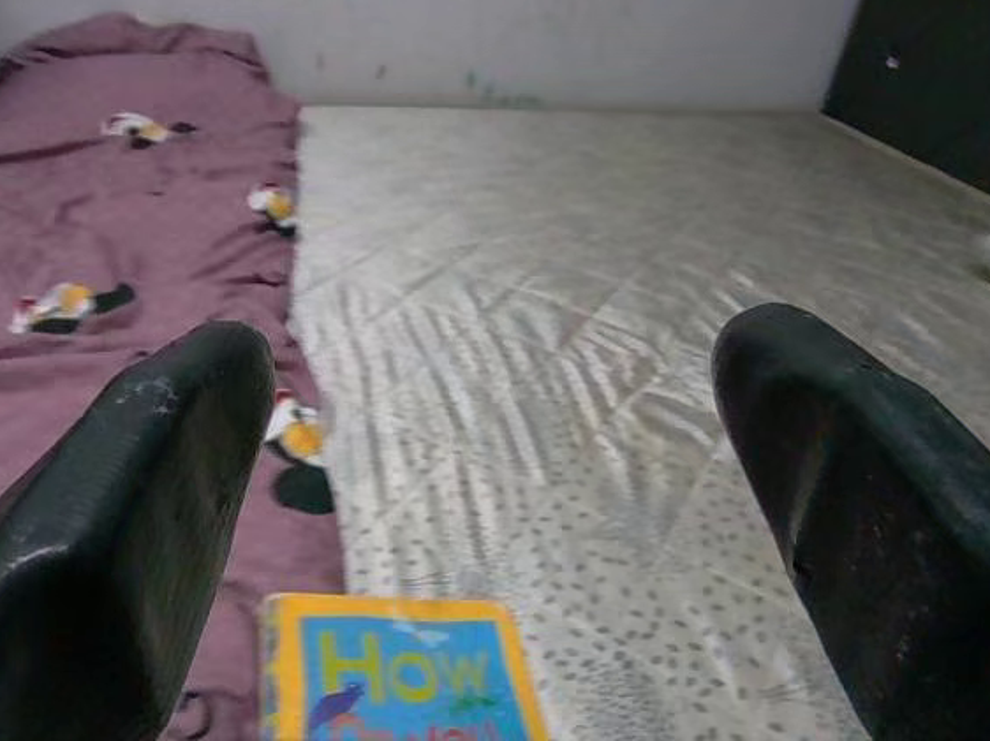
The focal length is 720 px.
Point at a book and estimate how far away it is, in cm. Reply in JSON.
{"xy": [398, 694], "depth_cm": 41.4}
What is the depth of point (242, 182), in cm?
95.5
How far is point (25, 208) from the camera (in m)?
0.868
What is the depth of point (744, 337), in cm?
9.6
